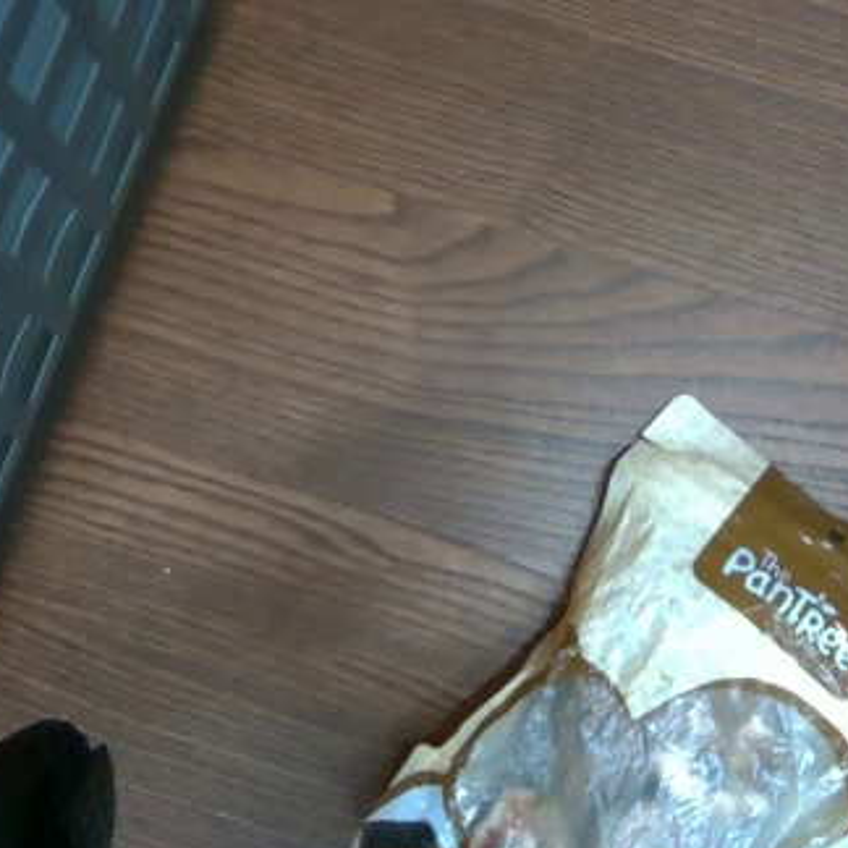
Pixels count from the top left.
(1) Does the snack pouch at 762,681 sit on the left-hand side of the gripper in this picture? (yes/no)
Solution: no
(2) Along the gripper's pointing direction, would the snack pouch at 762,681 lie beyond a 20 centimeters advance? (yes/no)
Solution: no
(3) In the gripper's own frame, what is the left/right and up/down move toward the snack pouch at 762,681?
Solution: 8.5 centimeters right; 11.5 centimeters down
